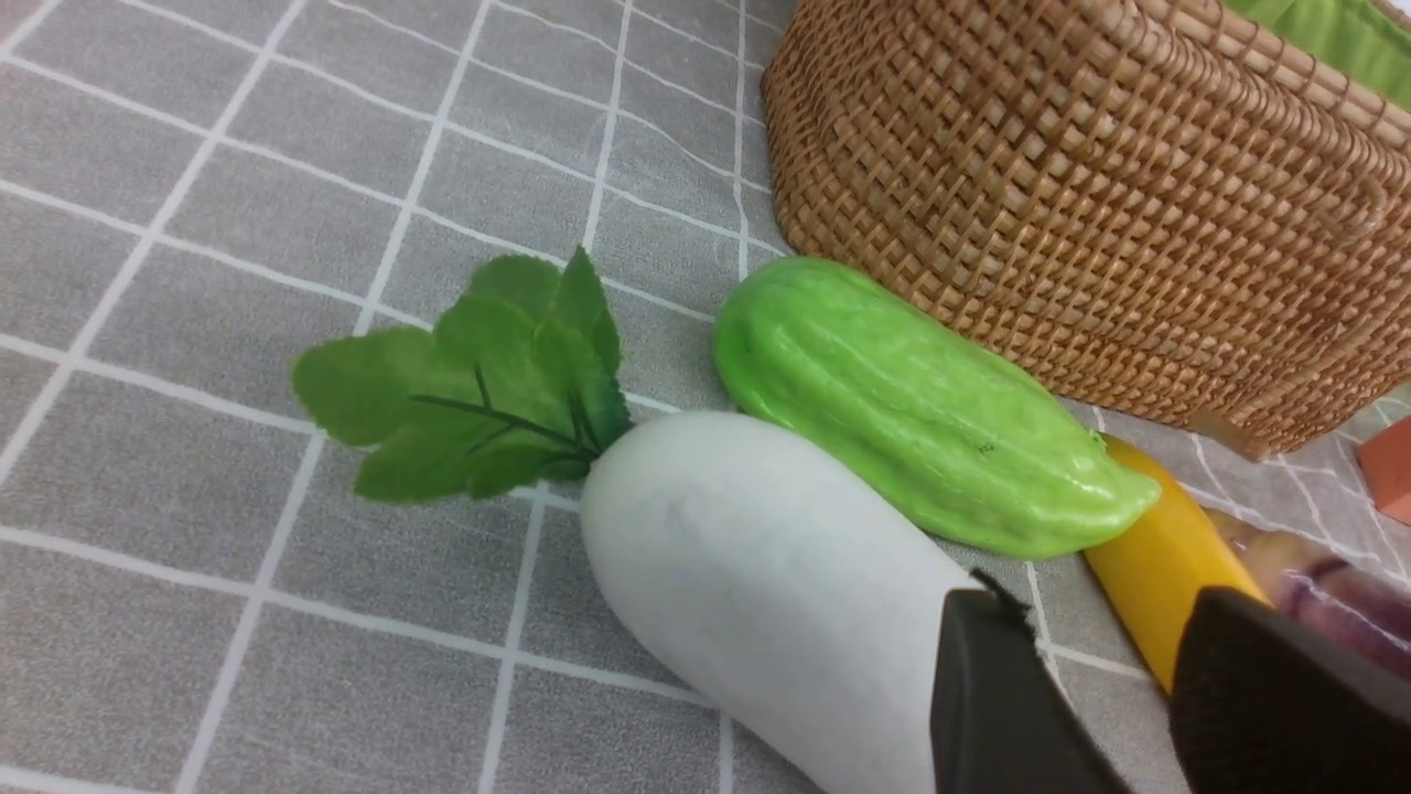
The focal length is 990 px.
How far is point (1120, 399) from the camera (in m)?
0.379
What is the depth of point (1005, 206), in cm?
30.0
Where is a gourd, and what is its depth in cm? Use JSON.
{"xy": [925, 409], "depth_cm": 26.3}
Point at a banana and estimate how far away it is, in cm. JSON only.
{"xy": [1159, 553], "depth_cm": 29.9}
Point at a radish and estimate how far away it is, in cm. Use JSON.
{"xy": [762, 583], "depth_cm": 19.0}
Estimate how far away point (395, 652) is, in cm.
19.5
